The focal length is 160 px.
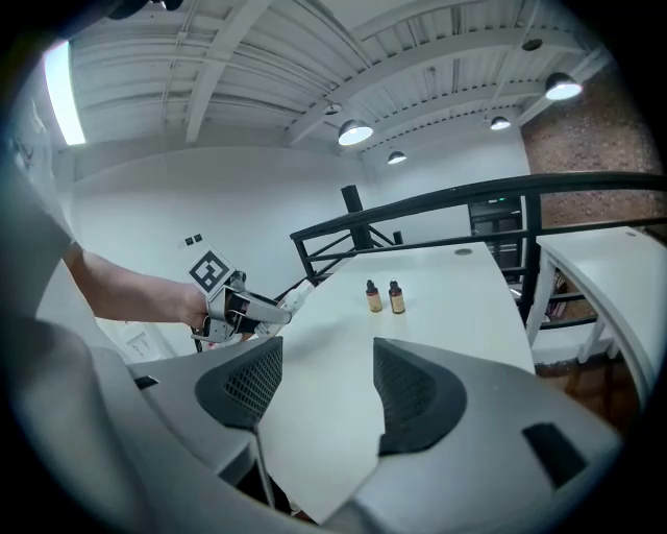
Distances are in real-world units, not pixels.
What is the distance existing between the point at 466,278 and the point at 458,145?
569.1cm

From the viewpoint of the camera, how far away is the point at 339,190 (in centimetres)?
392.2

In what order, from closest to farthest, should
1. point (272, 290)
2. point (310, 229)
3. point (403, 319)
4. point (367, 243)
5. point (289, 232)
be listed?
point (403, 319)
point (310, 229)
point (367, 243)
point (272, 290)
point (289, 232)

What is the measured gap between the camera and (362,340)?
298mm

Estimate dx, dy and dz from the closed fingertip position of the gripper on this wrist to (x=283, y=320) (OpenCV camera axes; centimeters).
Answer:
(-7.4, 5.0, 14.9)

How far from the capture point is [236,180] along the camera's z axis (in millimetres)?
2078

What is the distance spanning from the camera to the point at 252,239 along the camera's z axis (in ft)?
7.53

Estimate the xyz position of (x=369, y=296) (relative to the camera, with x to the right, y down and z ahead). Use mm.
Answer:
(90, 83, 358)

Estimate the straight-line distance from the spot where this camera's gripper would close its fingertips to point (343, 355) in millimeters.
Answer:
216

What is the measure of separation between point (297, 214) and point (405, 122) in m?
3.43

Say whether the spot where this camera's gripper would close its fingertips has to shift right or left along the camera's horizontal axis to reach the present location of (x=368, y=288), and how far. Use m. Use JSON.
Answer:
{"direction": "right", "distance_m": 0.094}

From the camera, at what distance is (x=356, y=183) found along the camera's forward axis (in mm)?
4598

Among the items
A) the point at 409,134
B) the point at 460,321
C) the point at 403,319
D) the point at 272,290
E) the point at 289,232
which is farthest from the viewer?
the point at 409,134

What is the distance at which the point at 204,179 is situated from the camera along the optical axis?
1729 mm

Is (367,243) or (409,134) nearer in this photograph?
(367,243)

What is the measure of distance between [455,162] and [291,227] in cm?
511.1

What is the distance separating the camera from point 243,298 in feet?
0.76

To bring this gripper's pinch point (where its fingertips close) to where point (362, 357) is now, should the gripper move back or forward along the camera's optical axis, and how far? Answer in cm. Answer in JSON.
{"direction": "forward", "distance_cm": 15.2}

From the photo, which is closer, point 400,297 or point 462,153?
point 400,297

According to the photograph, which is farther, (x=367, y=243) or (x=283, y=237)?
(x=283, y=237)

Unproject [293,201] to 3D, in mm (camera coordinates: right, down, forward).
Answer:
(-725, -1148, 2879)

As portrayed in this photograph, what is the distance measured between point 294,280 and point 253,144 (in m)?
2.59

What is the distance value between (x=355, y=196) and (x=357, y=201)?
74mm

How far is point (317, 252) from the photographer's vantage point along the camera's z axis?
1438 millimetres

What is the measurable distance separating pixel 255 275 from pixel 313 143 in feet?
11.01

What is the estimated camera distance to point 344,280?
2.000 ft

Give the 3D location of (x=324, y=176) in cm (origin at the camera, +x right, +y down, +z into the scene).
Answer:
(-15.5, -205.6, 354.8)
